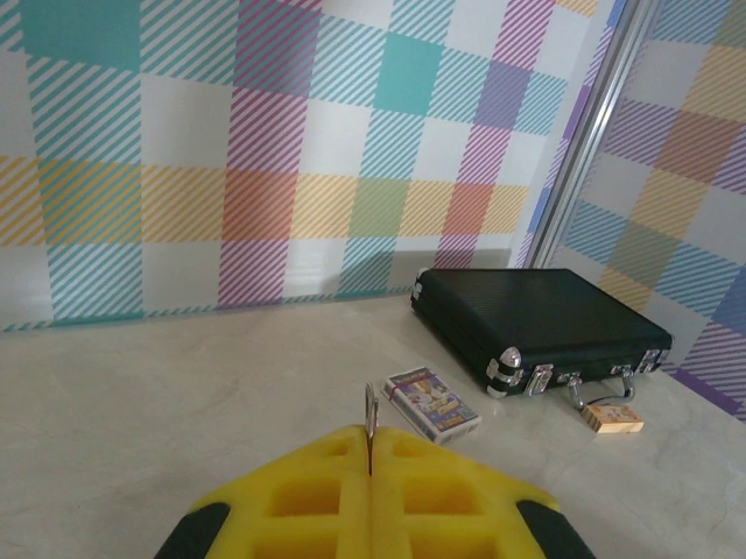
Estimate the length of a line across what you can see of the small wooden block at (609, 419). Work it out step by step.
True span ~ 6.5 cm
Endpoints: (585, 419), (641, 419)
Apparent span = 641 - 585 = 56 px
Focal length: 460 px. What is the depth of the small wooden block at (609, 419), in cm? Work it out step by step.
Depth = focal length * true span / apparent span = 460 * 6.5 / 56 = 53.4 cm
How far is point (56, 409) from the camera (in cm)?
37.6
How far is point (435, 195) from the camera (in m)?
0.692
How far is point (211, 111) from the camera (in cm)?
47.6
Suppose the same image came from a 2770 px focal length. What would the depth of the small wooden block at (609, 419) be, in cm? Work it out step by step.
Depth = focal length * true span / apparent span = 2770 * 6.5 / 56 = 321.5 cm
